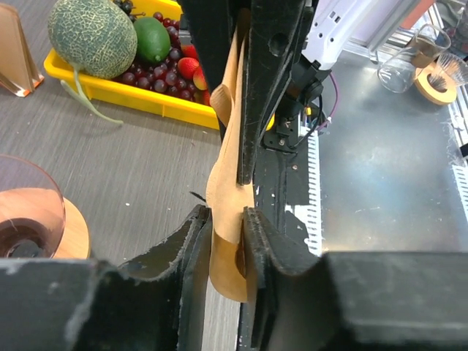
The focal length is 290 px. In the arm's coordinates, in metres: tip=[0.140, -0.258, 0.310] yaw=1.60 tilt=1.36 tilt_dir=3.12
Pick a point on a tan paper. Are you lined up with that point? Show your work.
Tan paper: pixel (228, 197)
Spot straight below the gripper: (228, 212)
Error right in the image ≈ -0.002 m
Error up in the image ≈ 0.004 m
Image right, in the arm's axes = (cos(yaw), sin(yaw)) = (cos(1.60), sin(1.60)) = (-0.029, 1.000)
Image up, in the arm's axes = (-sin(yaw), cos(yaw)) = (-1.000, -0.029)
Move = error right · image right + error up · image up = -0.002 · (-0.029, 1.000) + 0.004 · (-1.000, -0.029) = (-0.004, -0.002) m
Goal = tip + move = (0.140, -0.258) + (-0.004, -0.002) = (0.136, -0.260) m
Length of the move = √((-0.004)² + (-0.002)²) = 0.004 m
Lined up (within 0.02 m)? 0.004 < 0.02, so yes
